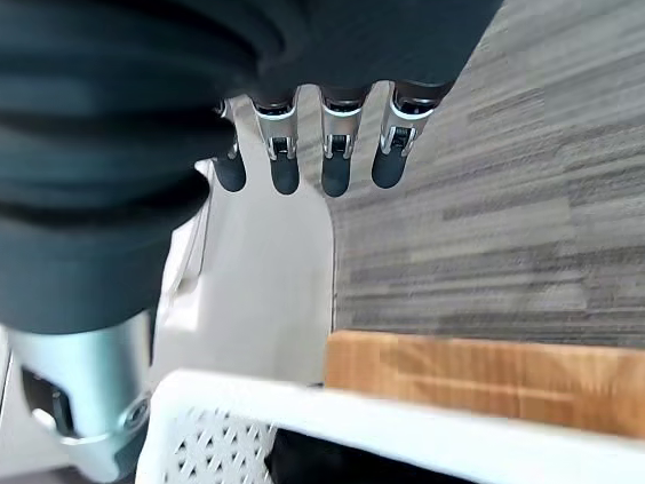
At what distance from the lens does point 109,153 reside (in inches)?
1.63

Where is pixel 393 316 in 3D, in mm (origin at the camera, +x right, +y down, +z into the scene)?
(143, 151, 723)

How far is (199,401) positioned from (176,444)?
0.03 metres

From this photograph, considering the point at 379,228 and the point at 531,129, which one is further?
the point at 379,228

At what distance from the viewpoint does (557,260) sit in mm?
571

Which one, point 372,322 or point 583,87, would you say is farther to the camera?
point 372,322

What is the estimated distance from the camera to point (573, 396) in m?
0.15

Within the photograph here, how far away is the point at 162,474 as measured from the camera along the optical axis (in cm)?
16.9

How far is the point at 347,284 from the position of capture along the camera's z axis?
0.81 meters

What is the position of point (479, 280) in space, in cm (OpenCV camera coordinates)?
(27.1, 6.9, 63.5)

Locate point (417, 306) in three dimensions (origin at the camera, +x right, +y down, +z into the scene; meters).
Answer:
(0.183, 0.124, 0.694)

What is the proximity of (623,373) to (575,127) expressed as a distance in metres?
0.58

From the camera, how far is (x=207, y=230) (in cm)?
51.1

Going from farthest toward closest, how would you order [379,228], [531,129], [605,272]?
1. [379,228]
2. [531,129]
3. [605,272]

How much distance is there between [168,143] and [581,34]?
0.79 metres

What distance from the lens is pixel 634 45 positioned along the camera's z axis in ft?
1.89

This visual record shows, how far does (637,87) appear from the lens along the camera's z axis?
561 mm

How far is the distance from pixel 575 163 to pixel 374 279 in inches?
15.37

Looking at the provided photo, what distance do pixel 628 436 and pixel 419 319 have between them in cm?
55.9

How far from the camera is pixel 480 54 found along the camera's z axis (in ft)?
2.38

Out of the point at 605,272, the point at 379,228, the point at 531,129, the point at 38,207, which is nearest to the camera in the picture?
the point at 38,207

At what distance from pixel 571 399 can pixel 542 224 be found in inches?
20.36

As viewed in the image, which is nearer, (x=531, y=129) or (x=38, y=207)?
(x=38, y=207)
